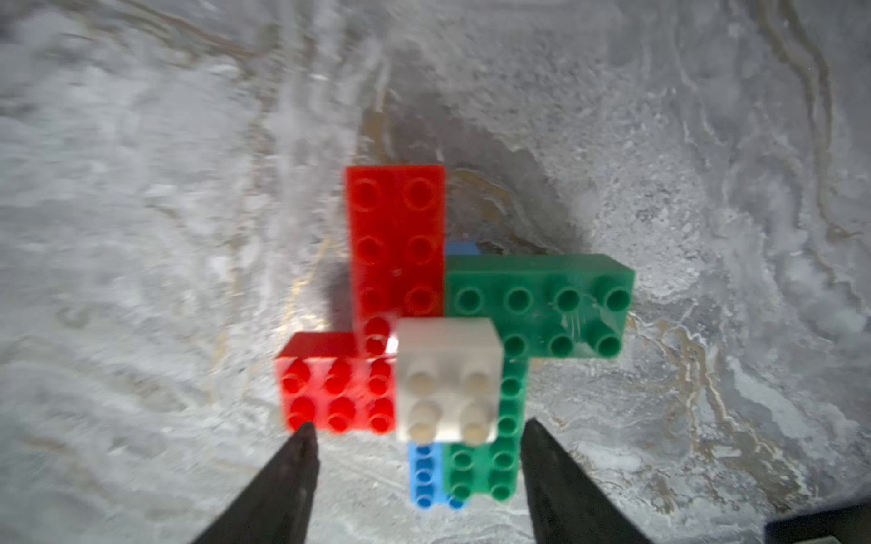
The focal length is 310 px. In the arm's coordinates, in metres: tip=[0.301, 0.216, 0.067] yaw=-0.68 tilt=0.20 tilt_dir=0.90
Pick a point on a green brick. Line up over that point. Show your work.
Green brick: at (555, 301)
Going straight down, the gripper lands at: (424, 439)
Error right in the picture ≈ 0.043 m
Error up in the picture ≈ 0.036 m
Picture right, in the arm's axes = (cos(yaw), sin(yaw)) = (cos(-0.68), sin(-0.68)) = (0.778, -0.629)
Picture up, in the arm's axes = (-sin(yaw), cos(yaw)) = (0.629, 0.778)
Move = error right * picture right + error up * picture up = 0.043 * (0.778, -0.629) + 0.036 * (0.629, 0.778) = (0.056, 0.001) m
Target = tip + move = (0.301, 0.216) + (0.056, 0.001) = (0.357, 0.217) m
Distance to move = sqrt(0.056^2 + 0.001^2) = 0.056 m
Lined up before moving (within 0.02 m)? 0.056 >= 0.02, so no
